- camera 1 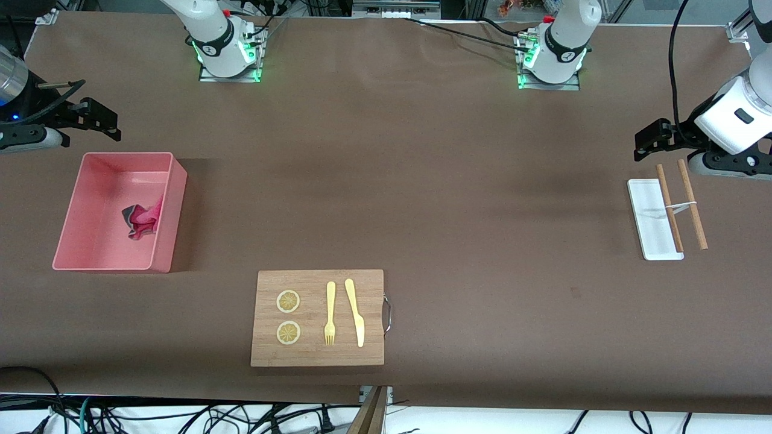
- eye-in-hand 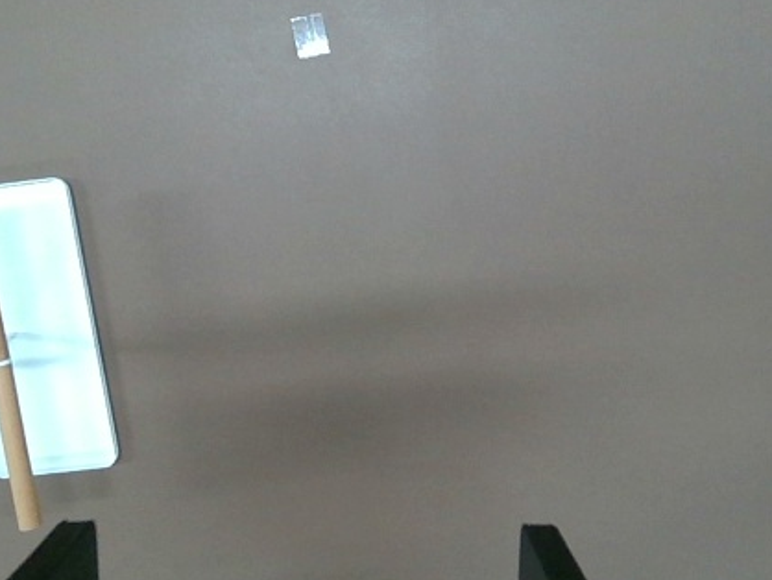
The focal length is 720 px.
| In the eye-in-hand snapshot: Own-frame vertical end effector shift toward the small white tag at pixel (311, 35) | Up |
